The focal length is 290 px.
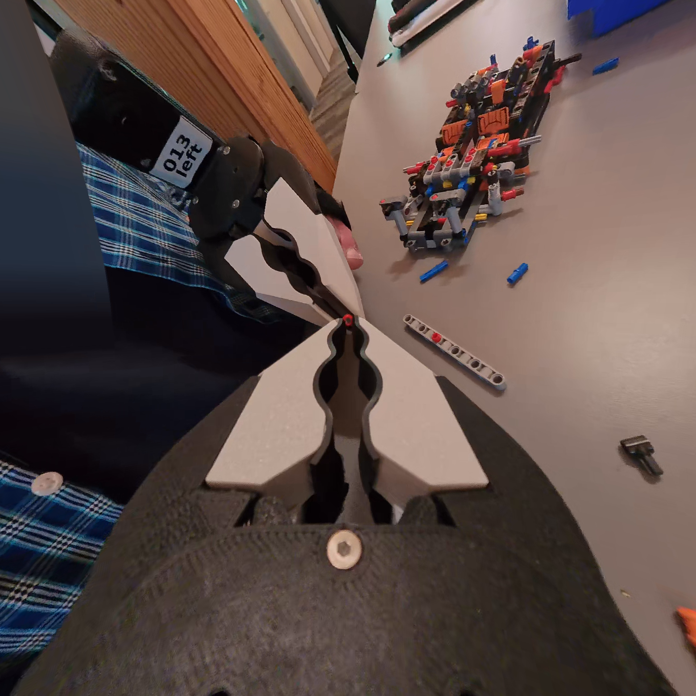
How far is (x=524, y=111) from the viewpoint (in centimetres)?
24.1

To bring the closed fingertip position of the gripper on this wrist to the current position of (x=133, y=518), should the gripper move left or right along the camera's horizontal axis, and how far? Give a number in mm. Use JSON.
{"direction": "left", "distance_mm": 42}

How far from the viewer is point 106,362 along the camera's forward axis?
18.5cm

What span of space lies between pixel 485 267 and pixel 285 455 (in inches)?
8.05

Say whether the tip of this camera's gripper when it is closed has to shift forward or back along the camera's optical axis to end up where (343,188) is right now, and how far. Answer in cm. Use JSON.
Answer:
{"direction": "forward", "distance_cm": 25.4}

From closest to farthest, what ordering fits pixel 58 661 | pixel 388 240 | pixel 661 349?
pixel 58 661 → pixel 661 349 → pixel 388 240

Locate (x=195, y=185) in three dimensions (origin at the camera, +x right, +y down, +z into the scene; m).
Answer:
(-0.108, -0.115, 0.207)

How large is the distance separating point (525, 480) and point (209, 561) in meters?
0.064

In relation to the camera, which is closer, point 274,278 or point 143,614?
point 143,614

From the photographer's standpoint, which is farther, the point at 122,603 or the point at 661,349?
the point at 661,349

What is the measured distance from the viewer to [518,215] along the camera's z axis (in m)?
0.220

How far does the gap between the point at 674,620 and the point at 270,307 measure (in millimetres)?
278

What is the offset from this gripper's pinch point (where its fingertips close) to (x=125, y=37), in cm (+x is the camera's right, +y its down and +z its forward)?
(-35.0, -47.3, 30.7)

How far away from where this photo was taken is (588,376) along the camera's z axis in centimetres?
14.9

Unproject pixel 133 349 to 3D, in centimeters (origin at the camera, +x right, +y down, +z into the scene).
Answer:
(-14.6, 0.1, 19.8)

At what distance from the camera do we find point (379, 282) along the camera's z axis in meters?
0.272

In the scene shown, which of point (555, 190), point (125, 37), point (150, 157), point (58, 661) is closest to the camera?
point (58, 661)

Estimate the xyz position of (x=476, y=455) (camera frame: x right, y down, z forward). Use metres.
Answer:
(0.031, 0.026, 0.070)

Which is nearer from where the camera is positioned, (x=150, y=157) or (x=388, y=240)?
(x=150, y=157)

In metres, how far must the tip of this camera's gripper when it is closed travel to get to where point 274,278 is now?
0.056

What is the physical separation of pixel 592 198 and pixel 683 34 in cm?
15.7

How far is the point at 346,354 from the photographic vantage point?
0.251 metres

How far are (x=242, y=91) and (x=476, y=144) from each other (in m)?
0.472

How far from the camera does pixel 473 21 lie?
0.426 meters

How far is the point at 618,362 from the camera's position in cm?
14.5

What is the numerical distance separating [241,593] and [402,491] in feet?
0.125

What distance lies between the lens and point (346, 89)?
10.702 ft
